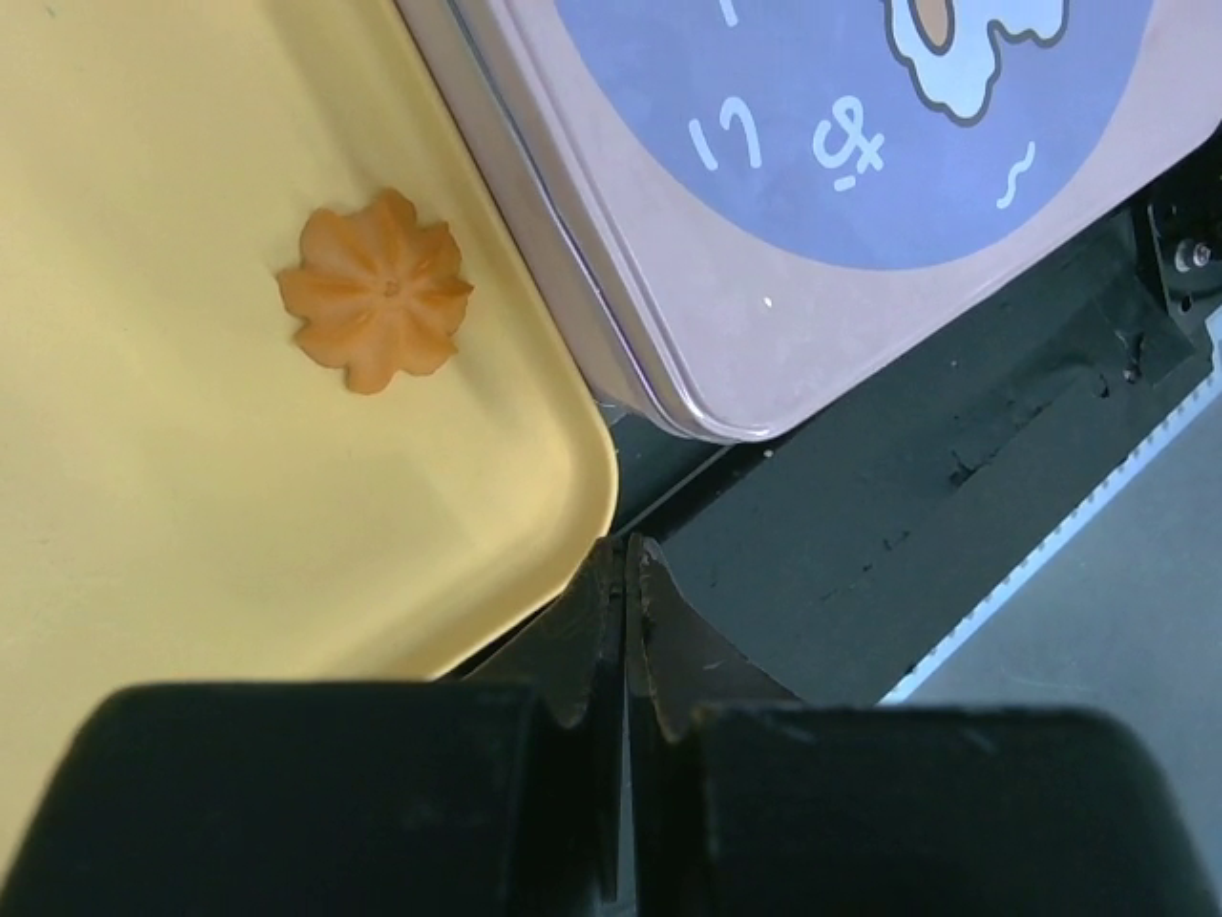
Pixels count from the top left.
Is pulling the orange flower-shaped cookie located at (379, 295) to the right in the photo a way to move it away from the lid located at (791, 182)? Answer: no
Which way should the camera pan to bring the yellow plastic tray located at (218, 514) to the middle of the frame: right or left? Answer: left
